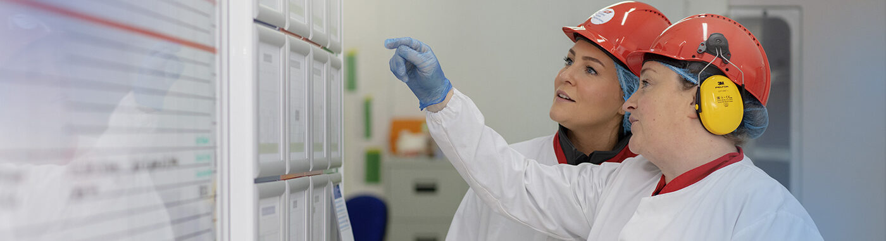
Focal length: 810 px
**Question:** Before I do anything, I need to know how wide the blue nitrile glove is. [m] Just the number.
**Answer:** 0.09

**Question:** camera to the blue nitrile glove distance pls
[m] Just the number.
**Answer:** 1.79

**Question:** The length of the plastic file pocket at (268, 99) is what (m)? Just the number.
**Answer:** 0.29

**Question:** Between the red hard hat at (705, 50) and the blue nitrile glove at (418, 70), what's the distance (m)? Just the number.
**Answer:** 0.62

**Question:** How far does the camera sit from the plastic file pocket at (268, 99) (m)? Just the number.
**Answer:** 1.63

